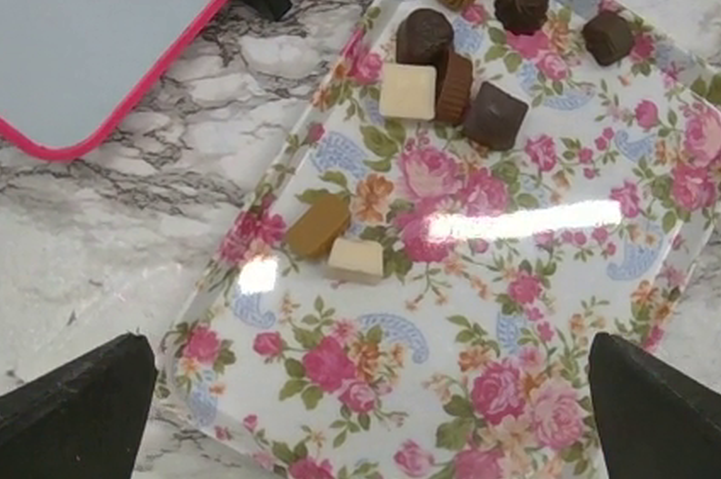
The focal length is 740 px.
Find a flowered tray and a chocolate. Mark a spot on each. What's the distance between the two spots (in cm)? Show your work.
Flowered tray: pixel (395, 391), depth ≈ 36.5 cm
Chocolate: pixel (521, 9), depth ≈ 38.2 cm
Offset in the image plane ≈ 20.6 cm
Depth offset = 38.2 - 36.5 = 1.7 cm
Distance = sqrt(offset in the image plane^2 + depth offset^2) = sqrt(20.6^2 + 1.7^2) = 20.7 cm
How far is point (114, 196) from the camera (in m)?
0.35
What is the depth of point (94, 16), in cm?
30.8
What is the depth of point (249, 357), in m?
0.35
